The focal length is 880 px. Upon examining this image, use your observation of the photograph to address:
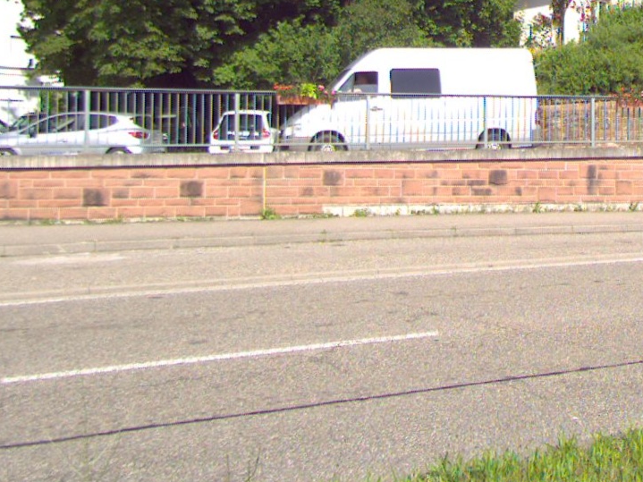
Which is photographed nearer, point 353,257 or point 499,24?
point 353,257

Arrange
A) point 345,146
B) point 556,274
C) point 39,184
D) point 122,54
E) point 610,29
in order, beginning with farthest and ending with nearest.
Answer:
point 122,54 → point 610,29 → point 345,146 → point 39,184 → point 556,274

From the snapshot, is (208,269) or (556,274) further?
(208,269)

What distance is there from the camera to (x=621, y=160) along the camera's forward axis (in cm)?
1695

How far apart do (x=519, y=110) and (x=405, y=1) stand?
6.52m

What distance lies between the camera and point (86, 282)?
9402 millimetres

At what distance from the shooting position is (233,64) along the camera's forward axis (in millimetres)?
29268

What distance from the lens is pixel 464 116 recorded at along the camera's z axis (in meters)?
18.5

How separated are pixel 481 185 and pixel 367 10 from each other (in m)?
8.59

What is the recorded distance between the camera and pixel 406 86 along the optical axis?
723 inches

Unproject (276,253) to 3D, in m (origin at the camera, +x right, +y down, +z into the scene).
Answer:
(-0.50, 0.14, 11.00)

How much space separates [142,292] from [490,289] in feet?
10.6

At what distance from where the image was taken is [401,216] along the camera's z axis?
14.0 m

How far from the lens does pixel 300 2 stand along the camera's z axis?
29064mm

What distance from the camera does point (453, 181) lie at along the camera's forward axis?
1640cm

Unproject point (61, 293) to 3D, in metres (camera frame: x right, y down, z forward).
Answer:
(-2.27, 0.42, 8.76)

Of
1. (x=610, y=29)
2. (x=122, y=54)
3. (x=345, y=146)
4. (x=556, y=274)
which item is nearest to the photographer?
(x=556, y=274)

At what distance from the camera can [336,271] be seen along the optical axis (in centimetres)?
988

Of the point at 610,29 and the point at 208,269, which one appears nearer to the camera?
the point at 208,269

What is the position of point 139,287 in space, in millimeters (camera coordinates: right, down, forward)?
(-1664, 402, 9111)

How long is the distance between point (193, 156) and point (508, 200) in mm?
5745

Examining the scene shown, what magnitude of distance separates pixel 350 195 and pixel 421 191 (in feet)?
4.38

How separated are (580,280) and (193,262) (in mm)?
4312
